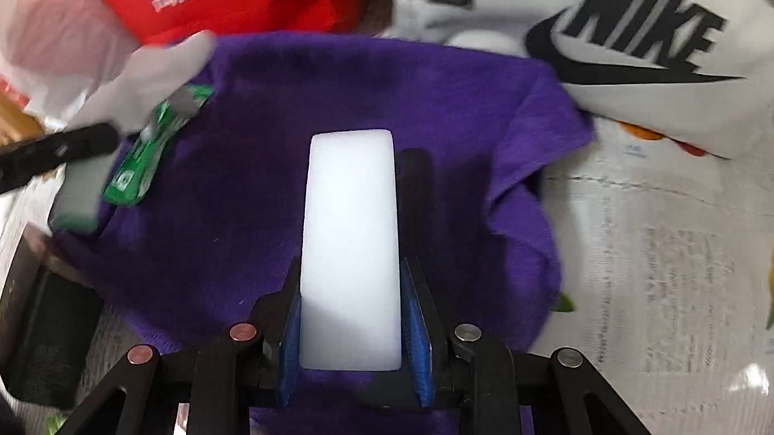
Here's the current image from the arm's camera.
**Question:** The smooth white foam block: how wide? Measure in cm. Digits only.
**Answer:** 3.1

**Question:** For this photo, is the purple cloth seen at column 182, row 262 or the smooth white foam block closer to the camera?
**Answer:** smooth white foam block

